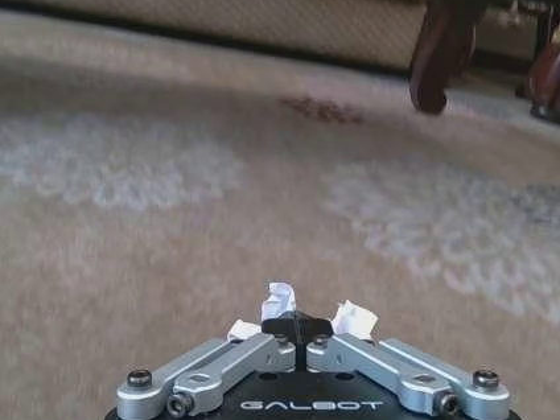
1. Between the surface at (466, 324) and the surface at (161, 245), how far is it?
Approx. 307 mm
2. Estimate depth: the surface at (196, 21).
Approx. 1650 mm
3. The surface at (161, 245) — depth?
Approx. 519 mm
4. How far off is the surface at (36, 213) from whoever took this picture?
Approx. 523 mm
